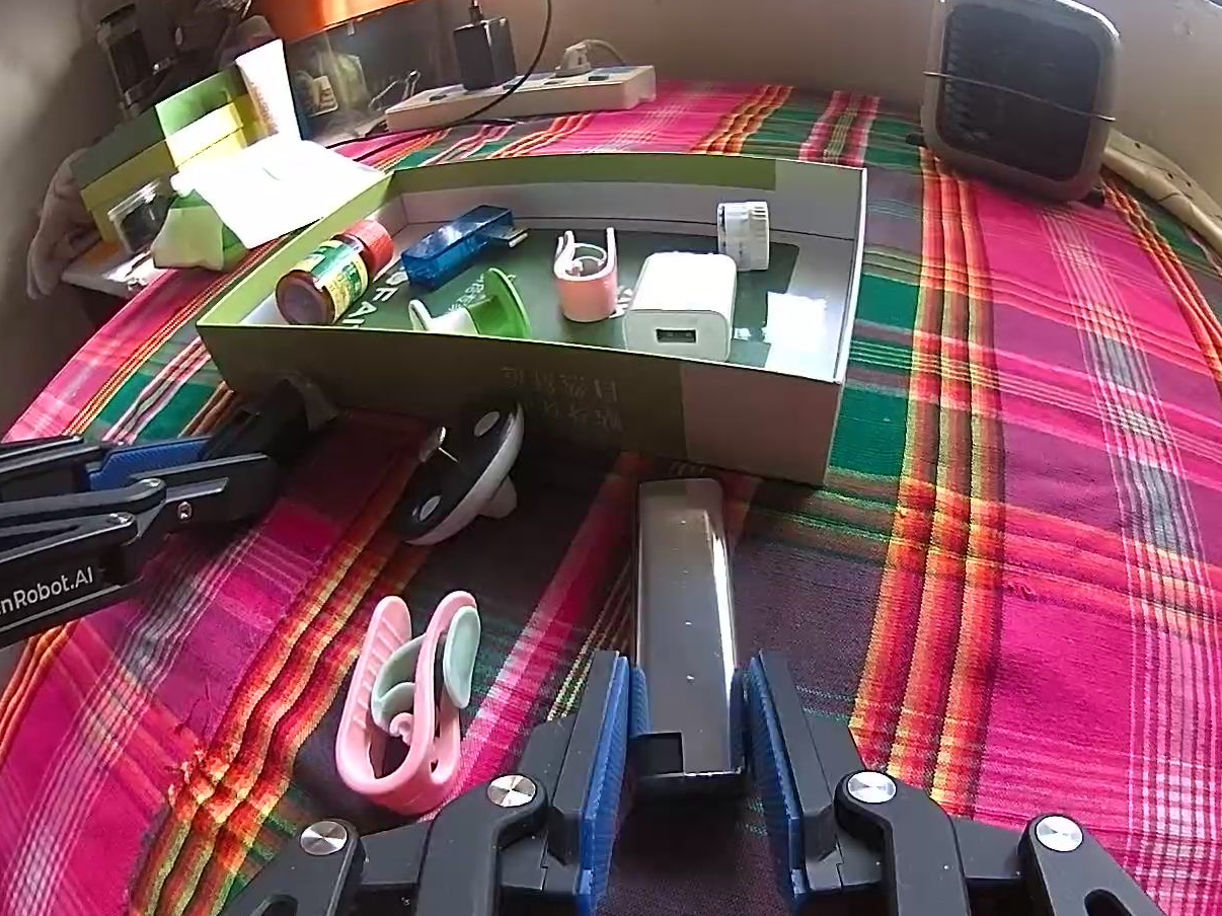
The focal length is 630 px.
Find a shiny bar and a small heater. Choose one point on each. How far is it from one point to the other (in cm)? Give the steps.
Shiny bar: at (687, 605), depth ≈ 12.8 cm
Small heater: at (1021, 88), depth ≈ 25.8 cm
Gap in the image plane ≈ 32.8 cm
Depth gap = 25.8 − 12.8 = 13.0 cm
Distance = √(gap in the image plane² + depth gap²) = √(32.8² + 13.0²) = 35.3 cm
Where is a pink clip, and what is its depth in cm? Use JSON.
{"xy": [408, 706], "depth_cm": 11.6}
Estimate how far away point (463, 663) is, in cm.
12.6
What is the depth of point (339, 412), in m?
0.20
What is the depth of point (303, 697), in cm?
13.0
